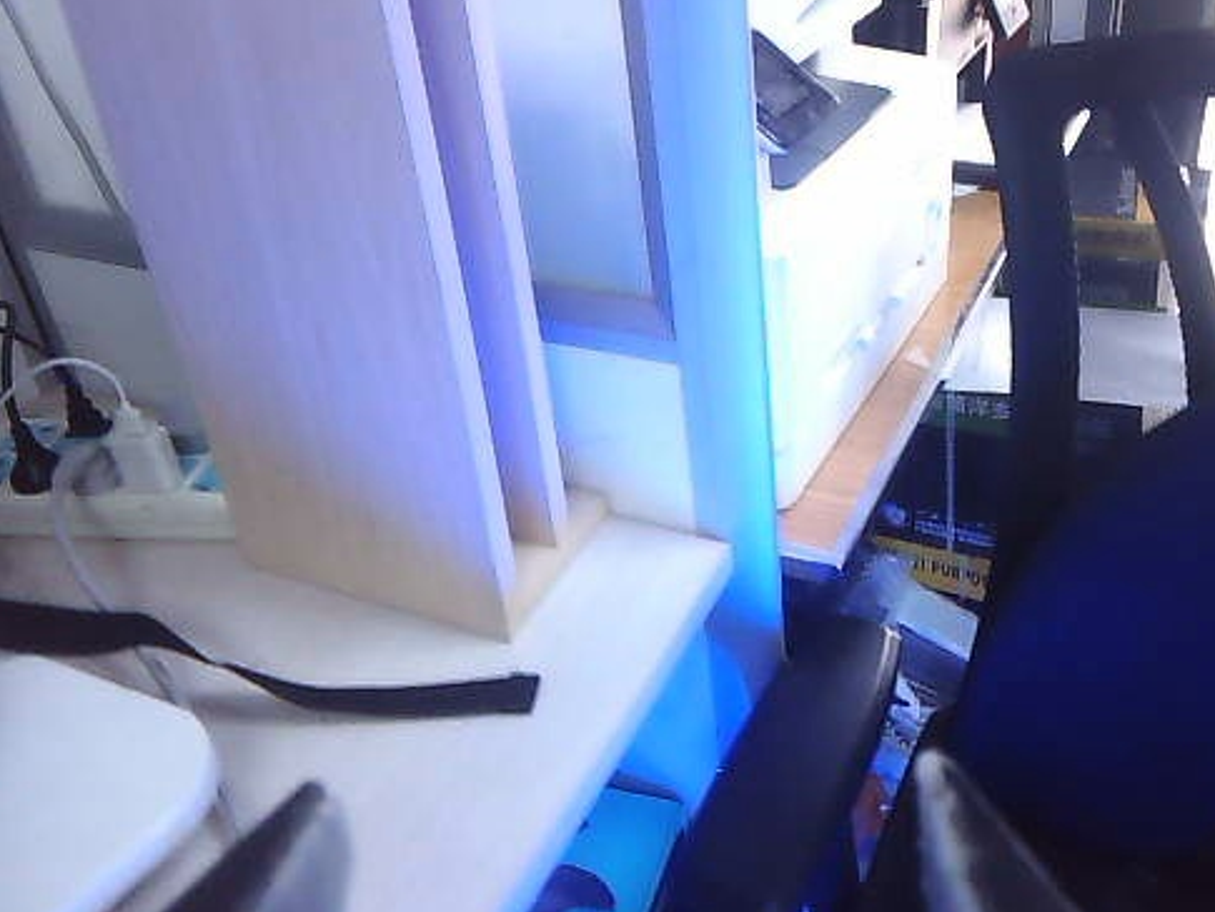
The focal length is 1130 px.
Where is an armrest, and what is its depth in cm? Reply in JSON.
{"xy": [785, 790], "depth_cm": 68.4}
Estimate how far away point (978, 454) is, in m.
1.392
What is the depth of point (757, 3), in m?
0.839
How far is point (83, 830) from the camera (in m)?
0.508
